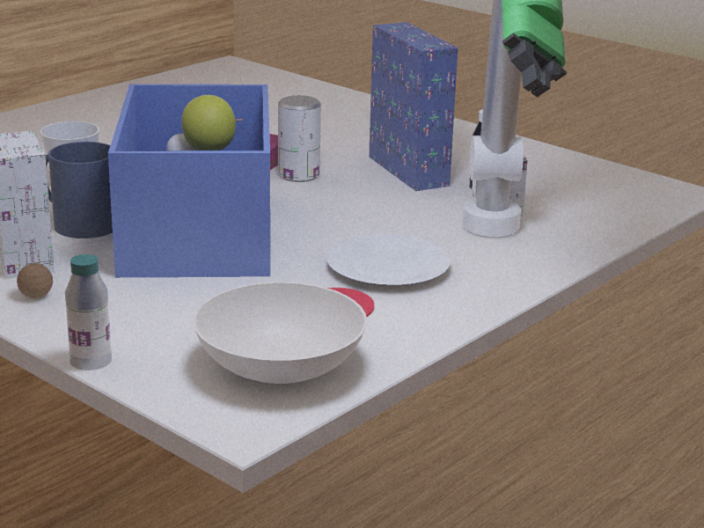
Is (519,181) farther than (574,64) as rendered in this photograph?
No

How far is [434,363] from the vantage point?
58.10 inches

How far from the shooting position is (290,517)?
2717mm

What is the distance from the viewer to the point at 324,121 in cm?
227.2

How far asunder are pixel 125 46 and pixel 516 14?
115.7 centimetres

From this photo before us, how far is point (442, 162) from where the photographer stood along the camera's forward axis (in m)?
1.97

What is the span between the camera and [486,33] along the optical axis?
21.441ft

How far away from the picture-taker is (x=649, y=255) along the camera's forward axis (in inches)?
72.02

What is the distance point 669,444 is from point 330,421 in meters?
1.85

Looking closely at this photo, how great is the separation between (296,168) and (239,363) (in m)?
0.67

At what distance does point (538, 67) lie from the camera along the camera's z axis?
144.9 cm

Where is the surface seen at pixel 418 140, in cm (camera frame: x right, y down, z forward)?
(10.0, -18.6, 193.3)

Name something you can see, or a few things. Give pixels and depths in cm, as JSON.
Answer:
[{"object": "bowl", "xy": [280, 330], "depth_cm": 151.1}, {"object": "can", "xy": [299, 138], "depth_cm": 195.8}]

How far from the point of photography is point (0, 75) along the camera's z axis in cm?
224.6

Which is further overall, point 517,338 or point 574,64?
point 574,64

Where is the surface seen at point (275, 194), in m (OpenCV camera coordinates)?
(-0.115, -0.104, 1.940)

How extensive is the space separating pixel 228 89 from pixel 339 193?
0.23 meters

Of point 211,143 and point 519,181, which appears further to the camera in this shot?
point 519,181
